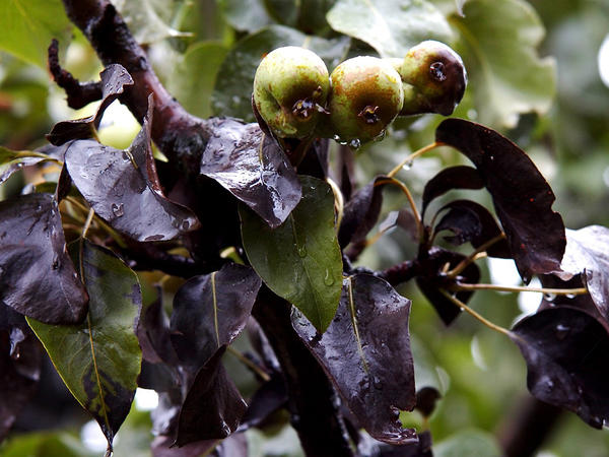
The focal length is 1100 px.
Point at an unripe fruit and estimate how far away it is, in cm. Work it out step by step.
Position in the image: (291, 90)
Edges: (289, 137), (292, 46)
Size in pixels = sqrt((292 - 289)**2 + (137 - 46)**2) = 91 px
Real size ~ 3.1 cm
Distance from the camera = focal length * real size / size in pixels = 1100 * 3.1 / 91 = 37.5 cm
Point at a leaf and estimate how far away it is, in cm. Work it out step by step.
Position in the image: (100, 341)
Edges: (103, 248), (109, 447)
Size in pixels = sqrt((109 - 103)**2 + (447 - 248)**2) = 199 px
Real size ~ 7.2 cm
Distance from the camera = focal length * real size / size in pixels = 1100 * 7.2 / 199 = 39.8 cm
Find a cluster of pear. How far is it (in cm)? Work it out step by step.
Position in the image: (354, 91)
Edges: (255, 102), (466, 79)
Size in pixels = sqrt((466 - 255)**2 + (102 - 79)**2) = 212 px
Real size ~ 7.4 cm
Distance from the camera = focal length * real size / size in pixels = 1100 * 7.4 / 212 = 38.4 cm
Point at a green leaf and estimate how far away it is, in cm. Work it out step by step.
Position in the image: (300, 253)
Edges: (300, 178), (321, 332)
Size in pixels = sqrt((321 - 300)**2 + (332 - 178)**2) = 155 px
Real size ~ 5.6 cm
Distance from the camera = focal length * real size / size in pixels = 1100 * 5.6 / 155 = 39.7 cm
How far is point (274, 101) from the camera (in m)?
0.383
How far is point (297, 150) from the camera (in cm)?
41.4
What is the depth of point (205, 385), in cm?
39.3
